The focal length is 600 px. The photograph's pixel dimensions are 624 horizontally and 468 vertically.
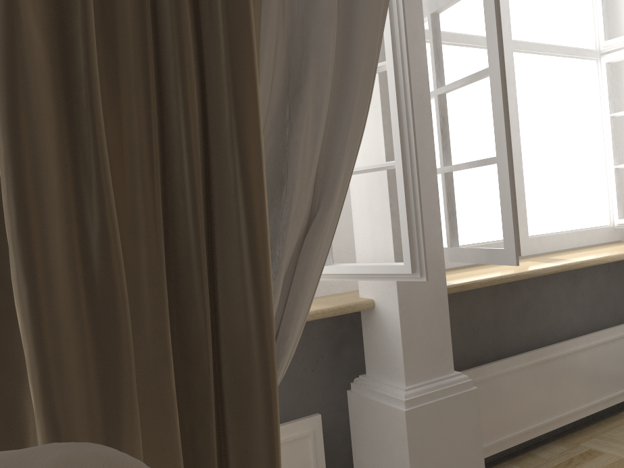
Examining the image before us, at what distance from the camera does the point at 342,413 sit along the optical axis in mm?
2116

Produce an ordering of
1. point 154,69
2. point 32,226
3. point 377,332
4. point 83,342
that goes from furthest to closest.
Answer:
1. point 377,332
2. point 154,69
3. point 83,342
4. point 32,226

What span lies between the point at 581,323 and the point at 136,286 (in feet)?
7.97

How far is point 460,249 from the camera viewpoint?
202 cm

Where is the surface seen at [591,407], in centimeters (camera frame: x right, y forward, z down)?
(125, 266, 78)

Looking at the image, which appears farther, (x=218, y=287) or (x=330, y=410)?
(x=330, y=410)

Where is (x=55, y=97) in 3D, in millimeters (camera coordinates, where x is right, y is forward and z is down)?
(-385, 907, -205)

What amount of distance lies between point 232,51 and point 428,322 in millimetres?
1124

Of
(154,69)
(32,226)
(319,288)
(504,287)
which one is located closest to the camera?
(32,226)

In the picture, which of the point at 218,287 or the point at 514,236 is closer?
the point at 218,287

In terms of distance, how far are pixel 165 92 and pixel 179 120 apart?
6cm

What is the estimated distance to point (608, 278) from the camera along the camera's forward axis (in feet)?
9.63

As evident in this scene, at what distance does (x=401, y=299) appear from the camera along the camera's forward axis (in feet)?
5.91

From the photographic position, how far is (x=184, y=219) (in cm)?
104

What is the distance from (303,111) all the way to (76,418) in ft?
2.28

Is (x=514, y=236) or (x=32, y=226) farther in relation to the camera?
(x=514, y=236)

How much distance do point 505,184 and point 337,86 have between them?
2.35ft

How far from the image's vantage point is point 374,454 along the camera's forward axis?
1.88 meters

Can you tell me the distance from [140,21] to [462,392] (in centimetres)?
141

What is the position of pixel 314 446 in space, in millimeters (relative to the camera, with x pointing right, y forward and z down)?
(7, 1918, 674)

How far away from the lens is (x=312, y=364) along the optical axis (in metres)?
2.06

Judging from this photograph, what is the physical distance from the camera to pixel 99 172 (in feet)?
2.98

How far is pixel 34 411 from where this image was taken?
0.82m
